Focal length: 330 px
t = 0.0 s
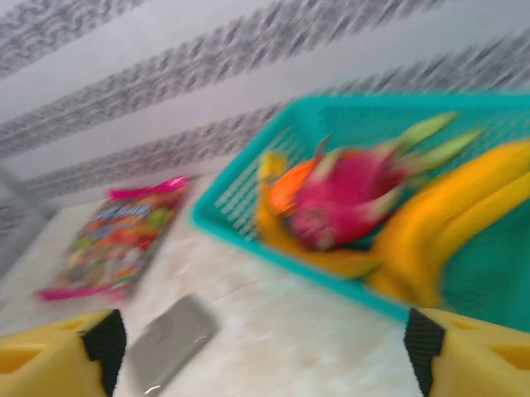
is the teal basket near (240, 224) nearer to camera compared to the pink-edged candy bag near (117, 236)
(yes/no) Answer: yes
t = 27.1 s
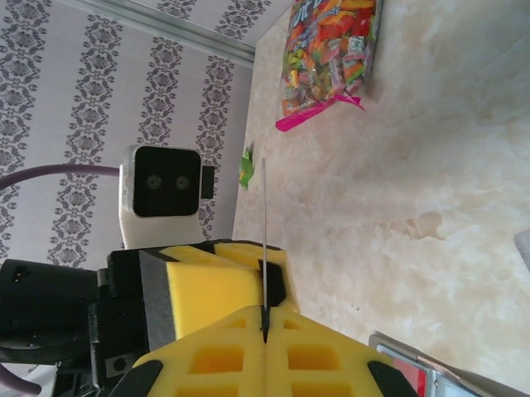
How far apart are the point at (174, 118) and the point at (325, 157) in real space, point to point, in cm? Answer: 44.5 centimetres
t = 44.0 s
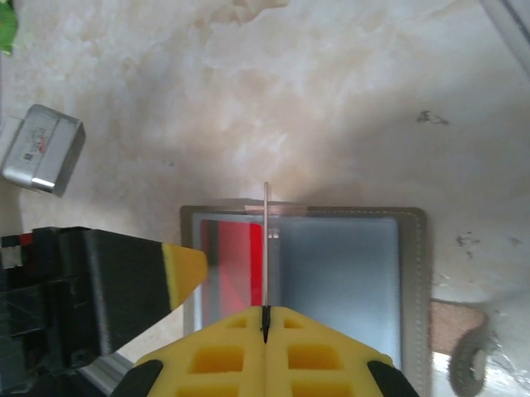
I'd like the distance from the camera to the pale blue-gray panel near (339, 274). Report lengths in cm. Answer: 16.0 centimetres
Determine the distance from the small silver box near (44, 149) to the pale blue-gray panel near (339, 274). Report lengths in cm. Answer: 16.3 centimetres
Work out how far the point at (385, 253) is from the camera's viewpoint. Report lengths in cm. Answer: 14.8 centimetres
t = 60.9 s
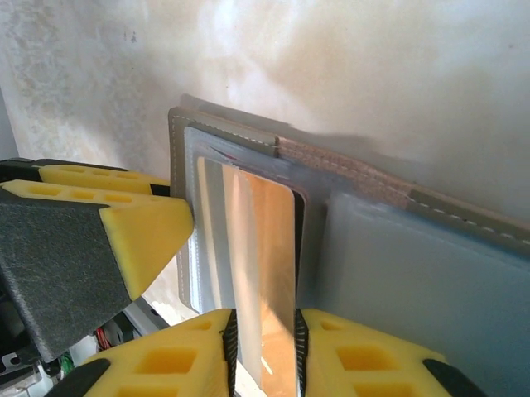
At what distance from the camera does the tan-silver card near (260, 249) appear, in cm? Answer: 11.1 centimetres
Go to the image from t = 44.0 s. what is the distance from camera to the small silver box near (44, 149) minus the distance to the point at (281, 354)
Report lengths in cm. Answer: 9.9 centimetres
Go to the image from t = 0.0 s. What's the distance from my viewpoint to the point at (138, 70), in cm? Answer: 52.2 centimetres
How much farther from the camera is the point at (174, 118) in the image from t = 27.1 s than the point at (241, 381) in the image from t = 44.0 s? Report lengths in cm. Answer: 71.6 centimetres
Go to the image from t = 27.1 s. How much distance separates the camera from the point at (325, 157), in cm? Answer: 47.8 centimetres
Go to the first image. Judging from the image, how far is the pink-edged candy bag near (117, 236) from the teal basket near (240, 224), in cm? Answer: 23.2 centimetres
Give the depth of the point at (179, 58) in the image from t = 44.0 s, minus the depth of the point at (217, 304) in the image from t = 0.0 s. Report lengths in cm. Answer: -18.1 centimetres
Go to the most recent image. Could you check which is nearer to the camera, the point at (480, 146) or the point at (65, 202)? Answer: the point at (480, 146)
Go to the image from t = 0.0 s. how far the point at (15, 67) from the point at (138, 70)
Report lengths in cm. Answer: 23.9 centimetres
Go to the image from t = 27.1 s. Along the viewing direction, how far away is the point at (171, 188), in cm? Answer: 19.8 centimetres
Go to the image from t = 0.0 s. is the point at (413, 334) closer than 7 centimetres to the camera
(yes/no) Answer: no
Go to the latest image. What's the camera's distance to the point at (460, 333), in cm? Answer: 7.6 centimetres
